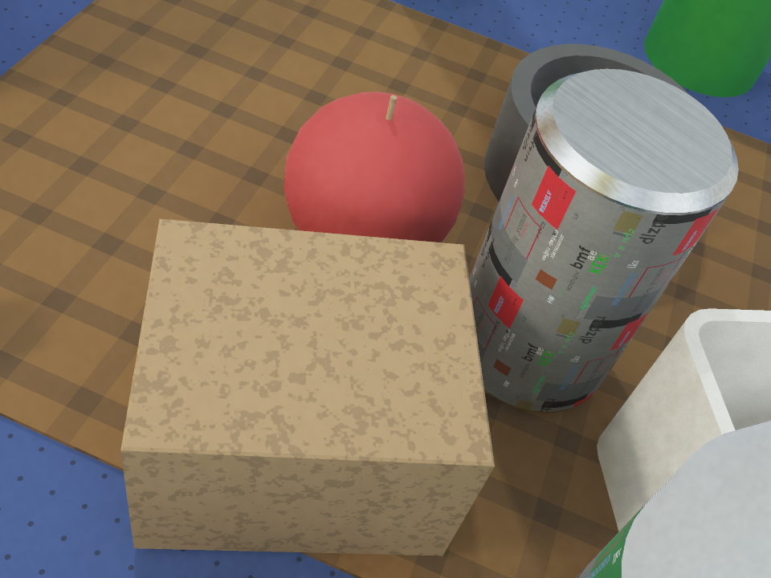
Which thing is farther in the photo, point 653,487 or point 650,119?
point 653,487

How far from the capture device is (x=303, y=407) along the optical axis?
0.800 ft

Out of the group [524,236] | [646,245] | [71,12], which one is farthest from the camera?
[71,12]

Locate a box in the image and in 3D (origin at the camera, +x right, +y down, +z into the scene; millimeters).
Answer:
[304, 394], at (-23, 31, 247)

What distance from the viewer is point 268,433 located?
237 mm

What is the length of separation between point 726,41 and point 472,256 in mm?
217

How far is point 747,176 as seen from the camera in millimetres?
460

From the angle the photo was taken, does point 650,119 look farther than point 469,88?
No

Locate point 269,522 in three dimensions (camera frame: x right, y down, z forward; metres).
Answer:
(-0.036, 0.073, 0.267)

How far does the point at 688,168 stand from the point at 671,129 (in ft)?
0.057

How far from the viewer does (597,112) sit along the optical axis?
0.266 metres

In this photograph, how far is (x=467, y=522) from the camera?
305 millimetres

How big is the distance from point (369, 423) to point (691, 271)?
226mm

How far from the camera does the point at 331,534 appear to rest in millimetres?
276

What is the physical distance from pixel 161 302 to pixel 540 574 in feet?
0.524

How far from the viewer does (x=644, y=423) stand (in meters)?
0.297

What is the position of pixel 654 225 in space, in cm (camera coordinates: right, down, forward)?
(8.0, -1.9, 25.2)

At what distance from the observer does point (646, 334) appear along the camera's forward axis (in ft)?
1.233
